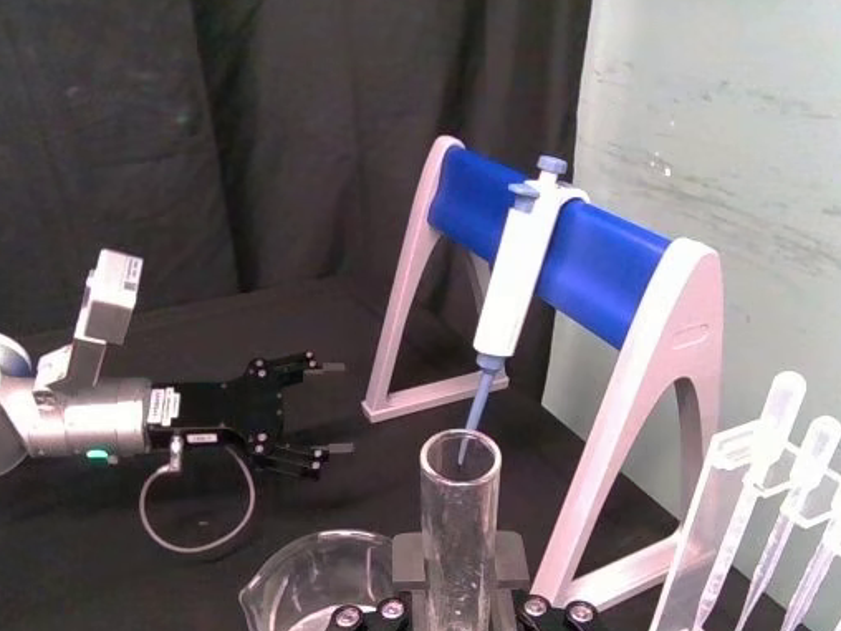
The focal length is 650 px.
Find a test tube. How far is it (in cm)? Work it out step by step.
Pixel: (459, 491)
Edge pixels: (424, 557), (494, 557)
Apparent size = 494 − 424 = 70 px
Actual size ≈ 1.5 cm
Depth = focal length × actual size ÷ apparent size = 650 × 1.5 ÷ 70 = 13.9 cm
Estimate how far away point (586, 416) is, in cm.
110.5
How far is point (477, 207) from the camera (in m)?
0.519
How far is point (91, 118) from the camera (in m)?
0.734
